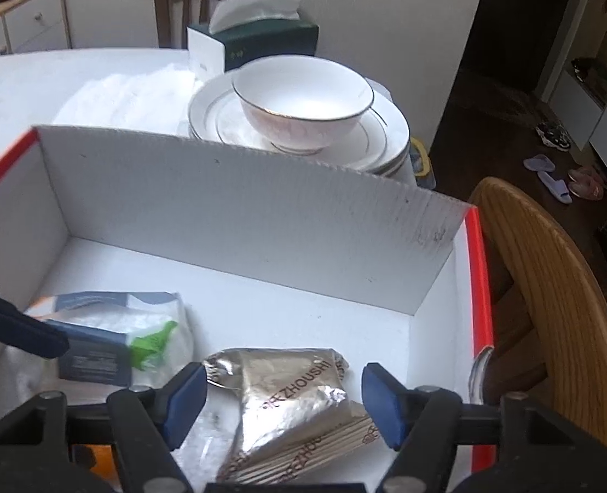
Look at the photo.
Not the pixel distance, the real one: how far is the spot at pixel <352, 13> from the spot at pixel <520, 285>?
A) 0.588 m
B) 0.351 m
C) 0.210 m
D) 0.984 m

D

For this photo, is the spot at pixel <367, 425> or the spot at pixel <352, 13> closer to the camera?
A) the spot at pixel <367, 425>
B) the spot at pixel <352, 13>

A

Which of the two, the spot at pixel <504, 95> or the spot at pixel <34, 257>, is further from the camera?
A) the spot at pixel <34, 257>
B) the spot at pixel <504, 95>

B

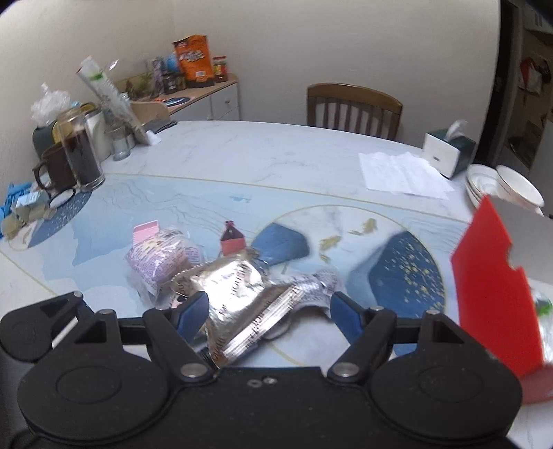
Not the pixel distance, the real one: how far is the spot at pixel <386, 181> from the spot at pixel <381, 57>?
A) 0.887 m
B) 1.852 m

A

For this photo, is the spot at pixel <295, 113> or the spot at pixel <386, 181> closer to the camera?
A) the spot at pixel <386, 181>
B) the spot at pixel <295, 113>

A

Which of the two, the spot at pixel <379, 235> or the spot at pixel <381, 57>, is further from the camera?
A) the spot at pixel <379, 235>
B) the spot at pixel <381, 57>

B

